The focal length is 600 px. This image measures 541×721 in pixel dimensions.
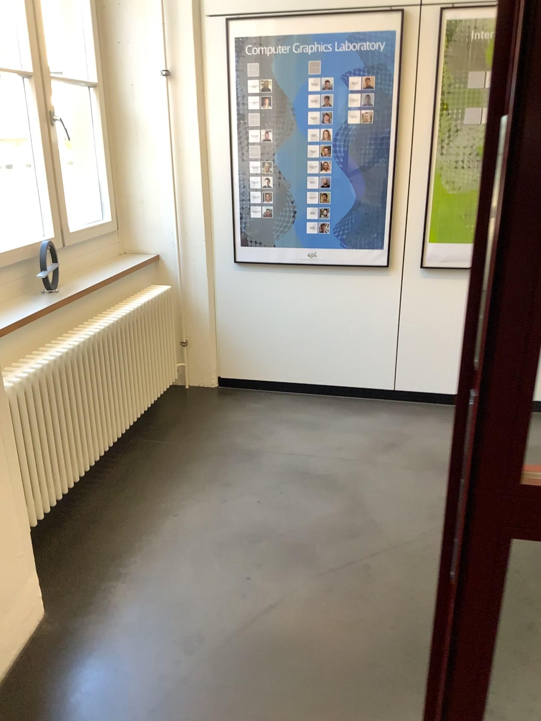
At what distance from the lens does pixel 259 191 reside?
344 centimetres

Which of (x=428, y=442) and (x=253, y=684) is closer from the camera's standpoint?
(x=253, y=684)

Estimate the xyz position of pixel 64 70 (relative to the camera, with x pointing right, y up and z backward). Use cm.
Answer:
(-103, 142, -301)

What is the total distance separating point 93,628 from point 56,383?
921 millimetres

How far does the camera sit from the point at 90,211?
3334 mm

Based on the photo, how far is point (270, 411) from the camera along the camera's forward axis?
3598mm

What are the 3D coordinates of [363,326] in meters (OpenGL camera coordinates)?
(0.57, 0.16, -3.61)

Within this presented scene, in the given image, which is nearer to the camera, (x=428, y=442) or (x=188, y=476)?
(x=188, y=476)

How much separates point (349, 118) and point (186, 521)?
2.22 metres

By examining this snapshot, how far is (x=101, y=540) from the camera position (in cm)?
244

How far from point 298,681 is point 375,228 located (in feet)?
7.77

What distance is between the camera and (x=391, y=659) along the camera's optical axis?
73.7 inches

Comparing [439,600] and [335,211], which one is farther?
[335,211]

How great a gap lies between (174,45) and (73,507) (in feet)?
8.02

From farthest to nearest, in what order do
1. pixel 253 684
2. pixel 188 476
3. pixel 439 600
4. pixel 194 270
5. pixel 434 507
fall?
1. pixel 194 270
2. pixel 188 476
3. pixel 434 507
4. pixel 253 684
5. pixel 439 600

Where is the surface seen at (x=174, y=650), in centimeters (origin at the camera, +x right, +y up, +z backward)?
(-30, -95, -191)

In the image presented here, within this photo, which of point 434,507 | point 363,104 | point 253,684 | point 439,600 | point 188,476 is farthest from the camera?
point 363,104

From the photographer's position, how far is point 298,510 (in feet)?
8.71

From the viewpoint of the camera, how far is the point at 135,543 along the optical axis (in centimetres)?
242

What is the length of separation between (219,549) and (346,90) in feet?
7.81

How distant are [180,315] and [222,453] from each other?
106 cm

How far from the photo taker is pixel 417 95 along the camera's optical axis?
3117 mm

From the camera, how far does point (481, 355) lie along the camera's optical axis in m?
0.80
